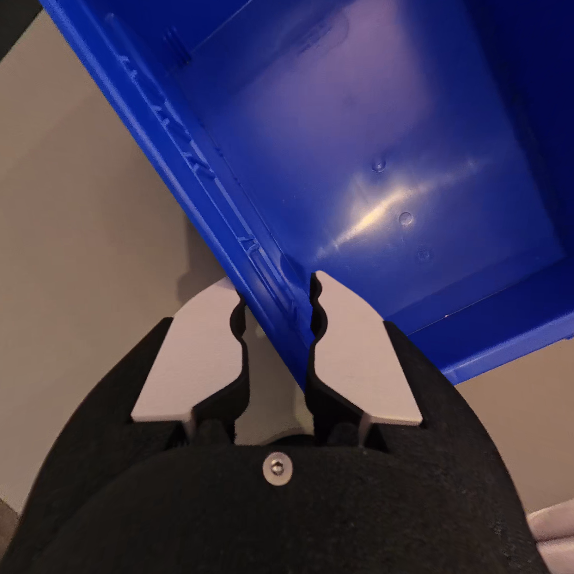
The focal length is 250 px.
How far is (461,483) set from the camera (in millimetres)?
52

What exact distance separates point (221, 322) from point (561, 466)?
34.2 centimetres

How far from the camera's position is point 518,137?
17.6 centimetres

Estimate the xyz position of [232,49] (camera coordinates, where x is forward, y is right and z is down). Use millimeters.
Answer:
(170, -36, -157)

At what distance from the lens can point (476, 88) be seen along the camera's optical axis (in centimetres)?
17.1

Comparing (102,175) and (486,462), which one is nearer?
(486,462)

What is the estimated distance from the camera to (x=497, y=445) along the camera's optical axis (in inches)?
9.18

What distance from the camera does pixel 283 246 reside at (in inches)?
7.78

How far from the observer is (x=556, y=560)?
0.870 feet

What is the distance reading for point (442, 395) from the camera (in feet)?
0.23

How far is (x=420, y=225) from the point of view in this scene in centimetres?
19.2

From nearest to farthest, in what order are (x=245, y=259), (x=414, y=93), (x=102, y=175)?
(x=245, y=259), (x=414, y=93), (x=102, y=175)

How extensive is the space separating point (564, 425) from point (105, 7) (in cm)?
42.4

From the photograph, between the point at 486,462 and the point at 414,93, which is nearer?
the point at 486,462

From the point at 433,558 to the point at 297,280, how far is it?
0.16 m

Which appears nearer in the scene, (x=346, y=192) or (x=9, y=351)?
(x=346, y=192)

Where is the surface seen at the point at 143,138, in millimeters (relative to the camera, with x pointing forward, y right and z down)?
(99, -56, -58)

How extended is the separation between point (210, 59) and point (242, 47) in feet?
0.07

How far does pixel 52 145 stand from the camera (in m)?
0.20

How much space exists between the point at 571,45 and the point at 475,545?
229 mm

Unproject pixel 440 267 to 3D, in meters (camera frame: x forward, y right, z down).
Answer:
(0.198, 0.118, -0.015)

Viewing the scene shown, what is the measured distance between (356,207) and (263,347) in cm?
13.9

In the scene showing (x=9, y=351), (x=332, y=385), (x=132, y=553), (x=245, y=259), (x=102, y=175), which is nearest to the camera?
(x=132, y=553)
